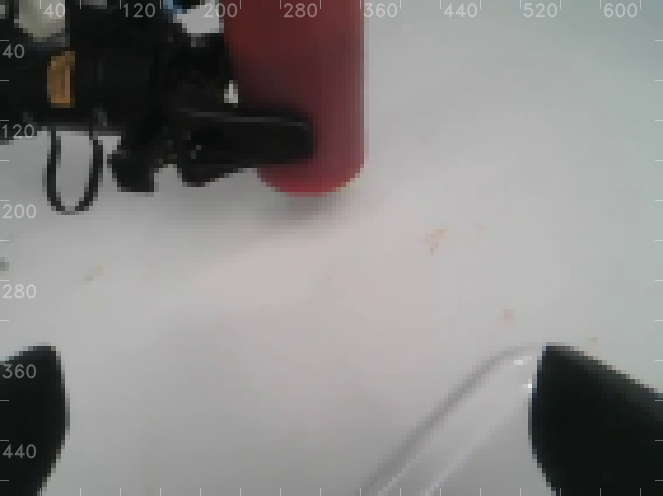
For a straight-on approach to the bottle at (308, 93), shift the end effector 1.0 centimetres to the right and 4.9 centimetres up.
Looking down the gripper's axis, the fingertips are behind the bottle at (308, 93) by 19.8 centimetres.
